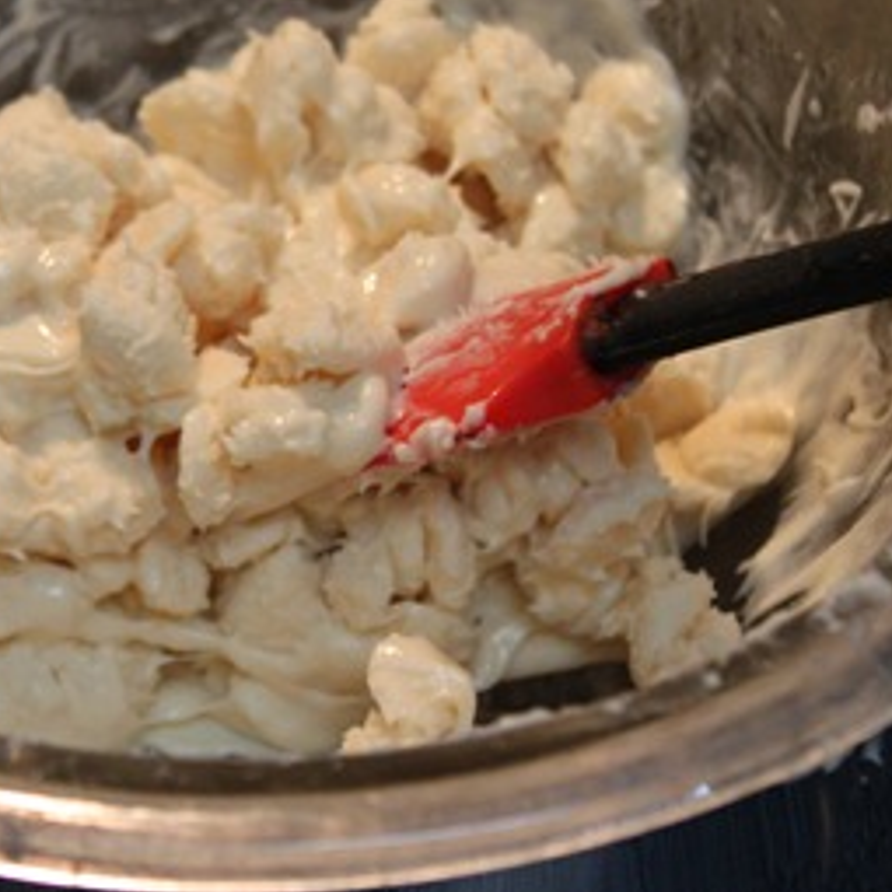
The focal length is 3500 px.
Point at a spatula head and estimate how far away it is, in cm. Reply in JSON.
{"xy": [512, 365], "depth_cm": 44.5}
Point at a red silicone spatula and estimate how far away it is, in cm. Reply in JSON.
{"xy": [767, 292], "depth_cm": 41.9}
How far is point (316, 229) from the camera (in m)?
0.489
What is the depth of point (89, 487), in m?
0.456
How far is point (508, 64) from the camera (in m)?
0.502
